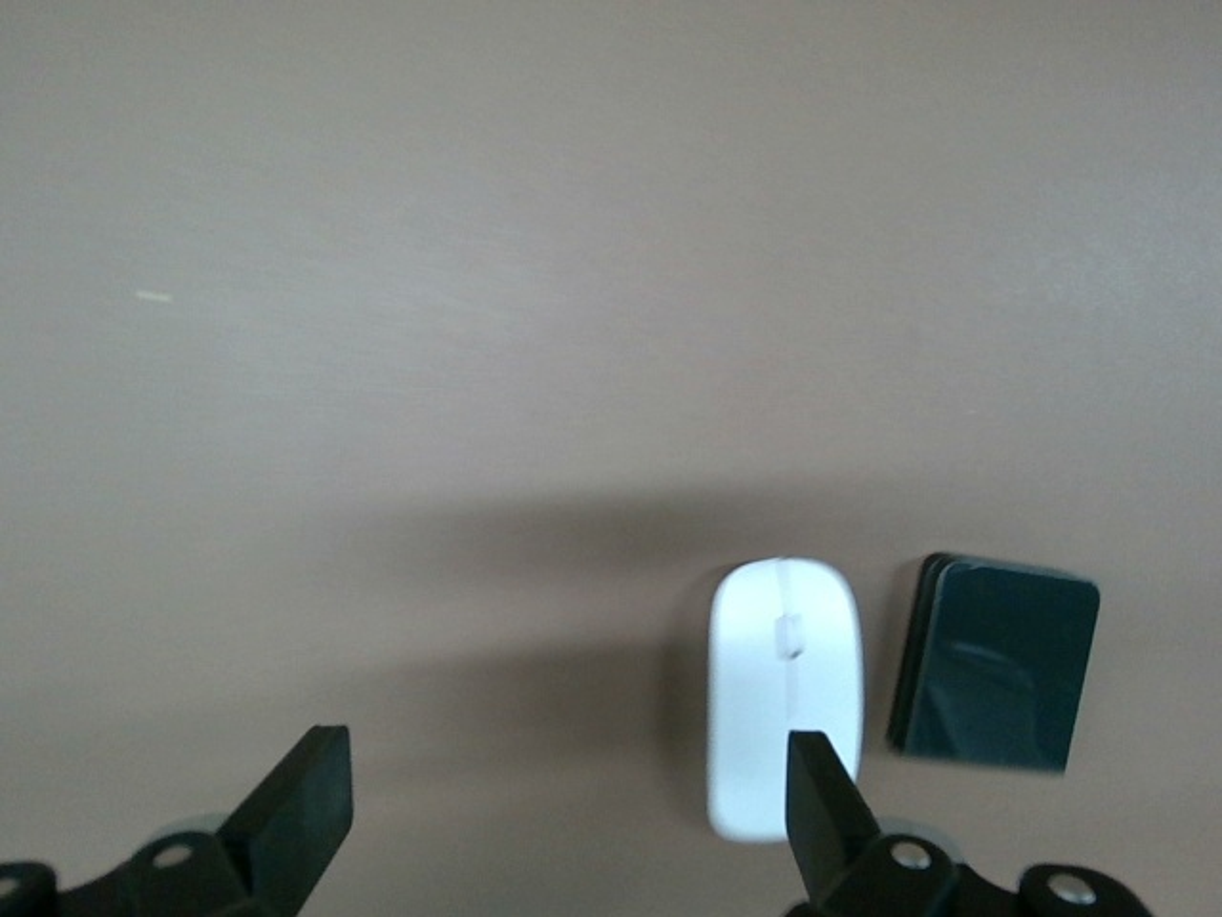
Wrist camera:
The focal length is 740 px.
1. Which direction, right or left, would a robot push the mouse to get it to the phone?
Right.
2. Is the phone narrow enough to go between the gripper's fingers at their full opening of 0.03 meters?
No.
